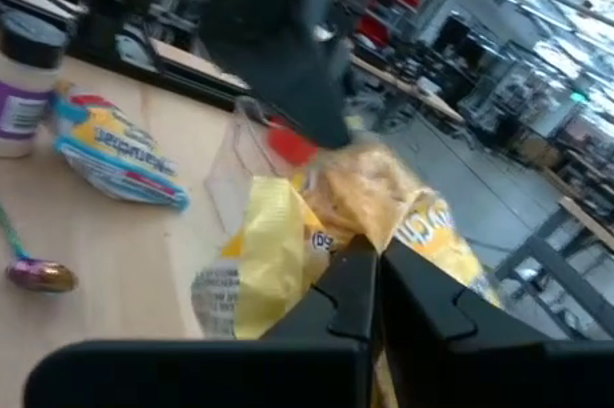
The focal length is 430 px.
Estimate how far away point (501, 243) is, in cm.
376.8
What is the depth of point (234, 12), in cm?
17.7
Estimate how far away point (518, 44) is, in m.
5.41
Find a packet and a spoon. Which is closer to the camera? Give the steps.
Packet: pixel (110, 150), depth ≈ 35.5 cm
Spoon: pixel (39, 275), depth ≈ 27.7 cm
Comparison: 27.7 < 35.5
Closer to the camera: spoon
